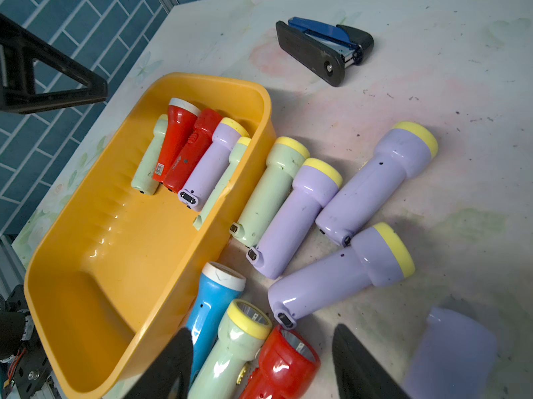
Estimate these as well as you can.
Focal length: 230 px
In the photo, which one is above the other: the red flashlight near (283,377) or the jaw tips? the jaw tips
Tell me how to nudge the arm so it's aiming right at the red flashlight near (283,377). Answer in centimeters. 2.0 right, 10.1 down
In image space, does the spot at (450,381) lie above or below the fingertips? below
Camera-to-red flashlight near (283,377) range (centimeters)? 17.5
